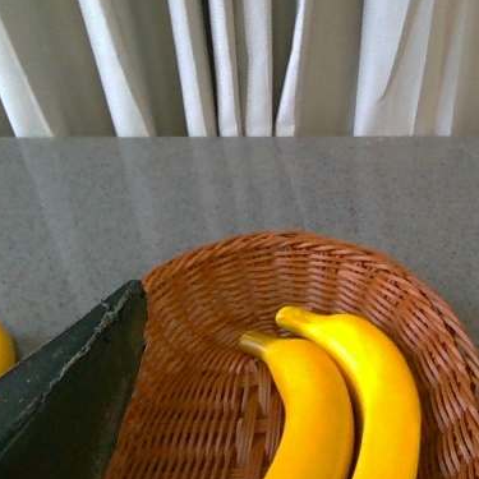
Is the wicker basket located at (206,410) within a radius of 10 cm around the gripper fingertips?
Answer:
No.
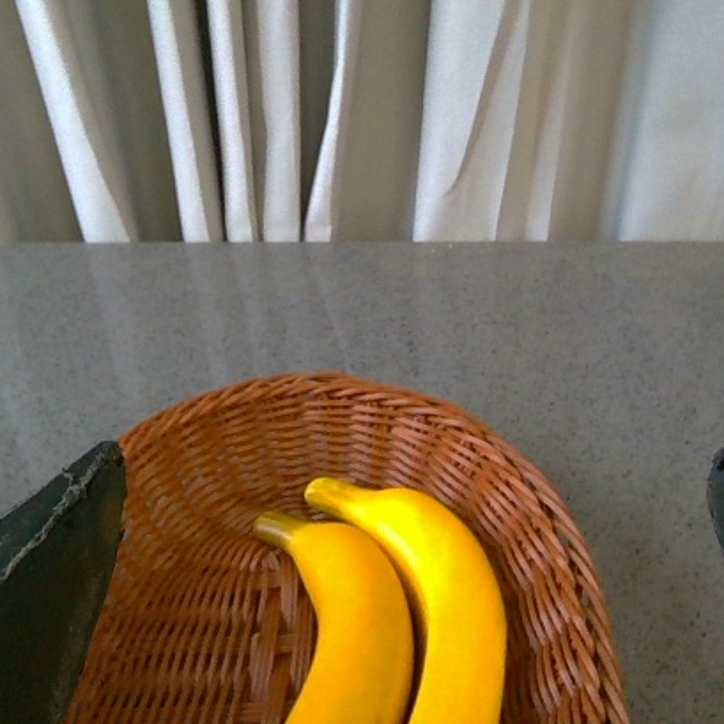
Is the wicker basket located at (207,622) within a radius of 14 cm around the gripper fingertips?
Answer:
No.
